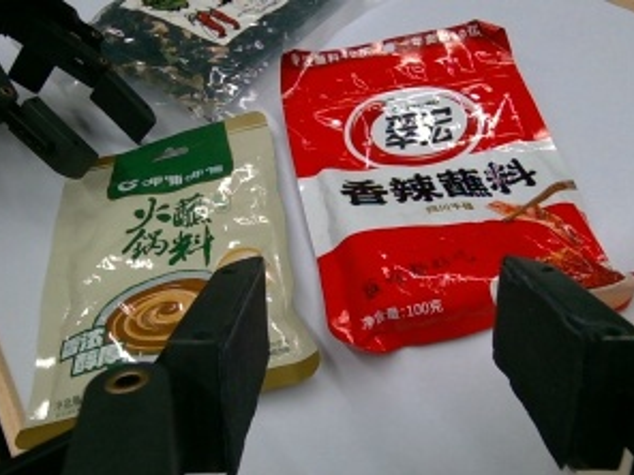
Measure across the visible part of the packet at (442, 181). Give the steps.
Actual size ≈ 15.1 cm
Edge pixels: (306, 207), (560, 159)
Size in the image = √((560 - 306)² + (207 - 159)²) = 258 px
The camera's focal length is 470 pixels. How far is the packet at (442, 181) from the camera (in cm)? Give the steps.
Depth = focal length × actual size / size in the image = 470 × 15.1 / 258 = 27.5 cm
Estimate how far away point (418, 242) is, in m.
0.226
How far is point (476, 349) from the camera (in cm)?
21.1
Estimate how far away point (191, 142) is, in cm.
29.2
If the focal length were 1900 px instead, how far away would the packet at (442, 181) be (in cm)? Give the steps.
Depth = focal length × actual size / size in the image = 1900 × 15.1 / 258 = 111.2 cm
